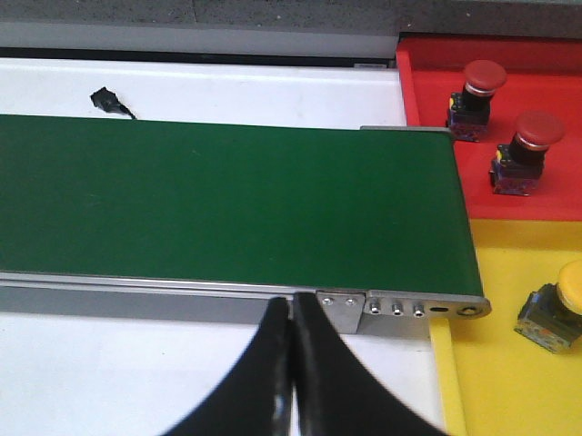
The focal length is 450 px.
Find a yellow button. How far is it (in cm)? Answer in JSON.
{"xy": [570, 274], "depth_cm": 29.0}
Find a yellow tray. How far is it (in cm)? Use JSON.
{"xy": [504, 385], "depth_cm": 32.3}
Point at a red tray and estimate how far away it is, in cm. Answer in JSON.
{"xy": [544, 68], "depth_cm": 51.9}
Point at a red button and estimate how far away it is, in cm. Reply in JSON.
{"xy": [486, 74], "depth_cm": 40.9}
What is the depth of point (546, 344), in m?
0.331
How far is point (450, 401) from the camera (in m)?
0.295
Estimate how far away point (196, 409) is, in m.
0.069
